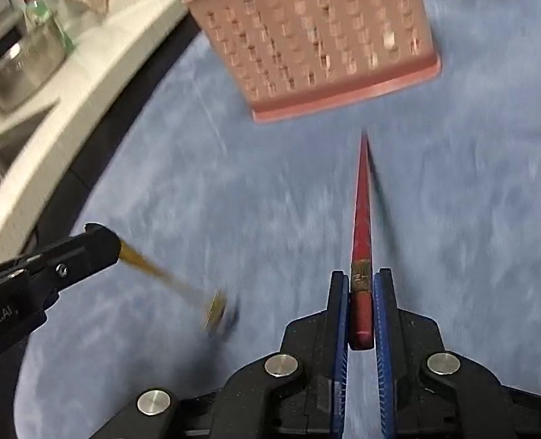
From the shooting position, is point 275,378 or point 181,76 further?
point 181,76

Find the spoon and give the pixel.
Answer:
[174, 285]

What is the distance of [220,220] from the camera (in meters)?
0.342

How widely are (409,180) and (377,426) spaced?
0.165 m

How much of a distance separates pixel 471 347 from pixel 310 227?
14.1 cm

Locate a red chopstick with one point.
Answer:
[361, 212]

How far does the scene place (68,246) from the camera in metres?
0.168

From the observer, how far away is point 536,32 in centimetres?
29.4

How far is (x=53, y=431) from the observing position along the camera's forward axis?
30.1 centimetres

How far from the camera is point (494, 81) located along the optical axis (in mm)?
285

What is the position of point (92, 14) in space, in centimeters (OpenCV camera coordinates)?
(-49.4, -50.8, 91.3)

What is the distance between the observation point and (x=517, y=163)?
235mm

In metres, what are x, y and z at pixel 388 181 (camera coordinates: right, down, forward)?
(0.083, -0.027, 0.282)

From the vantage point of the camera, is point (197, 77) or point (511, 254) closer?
point (511, 254)

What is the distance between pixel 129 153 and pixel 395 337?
1.550 ft

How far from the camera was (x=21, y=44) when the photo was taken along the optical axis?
2.821 ft

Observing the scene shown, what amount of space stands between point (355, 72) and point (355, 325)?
272 millimetres

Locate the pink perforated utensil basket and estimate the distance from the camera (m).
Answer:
[320,50], 0.320 m

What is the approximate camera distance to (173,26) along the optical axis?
705 mm

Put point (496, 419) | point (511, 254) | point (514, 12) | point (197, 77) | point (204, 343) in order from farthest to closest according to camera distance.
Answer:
1. point (197, 77)
2. point (514, 12)
3. point (204, 343)
4. point (511, 254)
5. point (496, 419)
